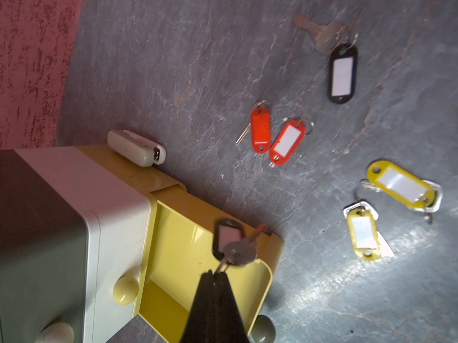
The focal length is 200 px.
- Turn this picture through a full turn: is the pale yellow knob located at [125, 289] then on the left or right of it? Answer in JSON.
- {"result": "left"}
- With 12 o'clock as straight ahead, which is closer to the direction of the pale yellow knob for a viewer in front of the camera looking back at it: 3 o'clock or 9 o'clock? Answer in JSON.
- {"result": "3 o'clock"}
